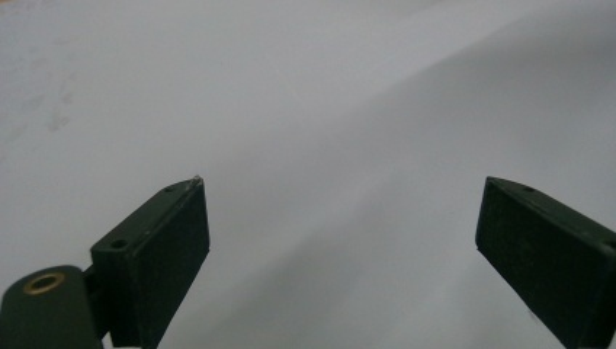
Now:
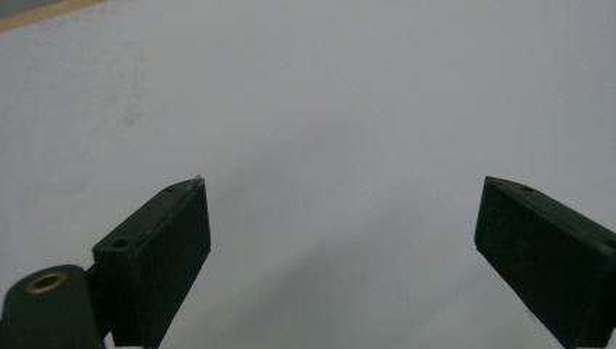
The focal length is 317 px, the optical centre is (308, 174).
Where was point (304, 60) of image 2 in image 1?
[244, 64]
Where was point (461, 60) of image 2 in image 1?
[397, 66]
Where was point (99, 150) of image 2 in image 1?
[17, 158]
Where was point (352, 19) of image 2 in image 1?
[295, 23]
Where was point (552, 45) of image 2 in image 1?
[481, 54]
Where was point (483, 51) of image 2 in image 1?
[418, 58]
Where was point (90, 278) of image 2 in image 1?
on the gripper
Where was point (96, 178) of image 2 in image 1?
[11, 188]
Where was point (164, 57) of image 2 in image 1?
[98, 58]
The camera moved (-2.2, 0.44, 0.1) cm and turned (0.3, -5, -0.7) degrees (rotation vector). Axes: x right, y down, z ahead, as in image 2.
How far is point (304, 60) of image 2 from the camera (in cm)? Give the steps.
Same point in image 1: (244, 64)
Lens distortion: small
Without the rotation = (244, 64) rotated by (-0.3, 5, 0.7) degrees = (274, 67)
Parallax in x = 274 - 304 = -30 px
Pixels from centre = 274 - 308 = -34 px
Depth = (focal length × move right - pixels from centre × move ahead) / parallax = (317 × (-2.2) - (-34) × 0.1) / (-30) = (-697.4 - (-3.4)) / (-30) = -694 / (-30) = 23.1 cm
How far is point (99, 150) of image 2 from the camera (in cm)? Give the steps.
Same point in image 1: (17, 158)
Lens distortion: small
Without the rotation = (17, 158) rotated by (-0.3, 5, 0.7) degrees = (65, 158)
Parallax in x = 65 - 99 = -34 px
Pixels from centre = 65 - 308 = -243 px
Depth = (focal length × move right - pixels from centre × move ahead) / parallax = (317 × (-2.2) - (-243) × 0.1) / (-34) = (-697.4 - (-24.3)) / (-34) = -673.1 / (-34) = 19.8 cm
